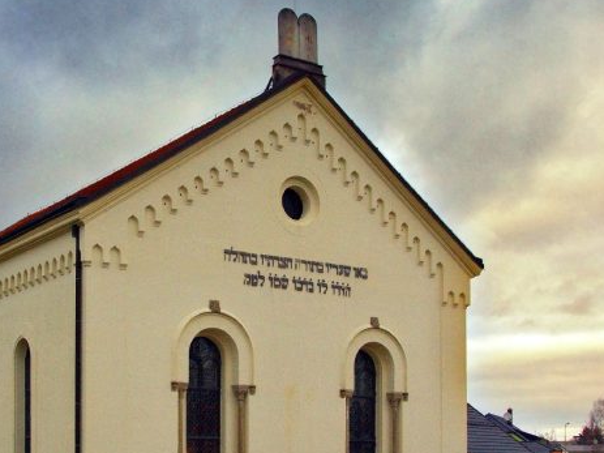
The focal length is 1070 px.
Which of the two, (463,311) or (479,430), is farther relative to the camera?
(479,430)

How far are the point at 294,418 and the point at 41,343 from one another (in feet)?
15.2

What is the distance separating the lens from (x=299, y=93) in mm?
19859

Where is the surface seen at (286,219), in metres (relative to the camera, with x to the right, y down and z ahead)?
(-0.29, -0.12, 19.48)

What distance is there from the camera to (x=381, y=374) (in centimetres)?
2077

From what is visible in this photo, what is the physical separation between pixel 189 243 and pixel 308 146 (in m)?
3.27

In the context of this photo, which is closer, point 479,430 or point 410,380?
point 410,380

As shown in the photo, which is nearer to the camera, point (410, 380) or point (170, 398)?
point (170, 398)

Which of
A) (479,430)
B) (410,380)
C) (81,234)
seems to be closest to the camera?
(81,234)

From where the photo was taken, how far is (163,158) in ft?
58.1

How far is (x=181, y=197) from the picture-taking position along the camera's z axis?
18091 mm

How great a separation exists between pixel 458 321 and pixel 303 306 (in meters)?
4.10

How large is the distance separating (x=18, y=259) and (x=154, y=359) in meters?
3.64

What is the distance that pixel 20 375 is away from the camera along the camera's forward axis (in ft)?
63.4

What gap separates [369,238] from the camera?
67.9ft

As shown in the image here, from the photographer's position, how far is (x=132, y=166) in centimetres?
2218

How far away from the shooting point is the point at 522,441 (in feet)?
192

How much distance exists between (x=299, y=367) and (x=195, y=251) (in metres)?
2.93

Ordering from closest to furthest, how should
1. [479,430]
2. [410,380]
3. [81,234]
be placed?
[81,234] → [410,380] → [479,430]

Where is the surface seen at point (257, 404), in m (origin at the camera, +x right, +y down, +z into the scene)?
(-0.77, 3.07, 18.46)

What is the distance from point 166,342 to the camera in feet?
57.5

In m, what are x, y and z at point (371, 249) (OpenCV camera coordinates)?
(1.32, 0.45, 20.70)

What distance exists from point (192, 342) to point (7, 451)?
4285mm
